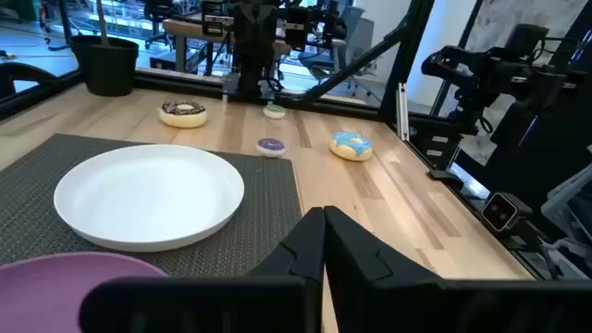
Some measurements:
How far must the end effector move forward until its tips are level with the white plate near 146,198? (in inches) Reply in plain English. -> In the gripper's forward direction, the gap from the tips to the white plate near 146,198 measures 8.6 in.
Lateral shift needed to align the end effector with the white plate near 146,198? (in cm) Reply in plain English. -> I need to move sideways to line up with the white plate near 146,198, and the move is 18.7 cm left.
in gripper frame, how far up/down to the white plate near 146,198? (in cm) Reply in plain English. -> The gripper's vertical error to the white plate near 146,198, expressed in its own frame, is 9.5 cm down.
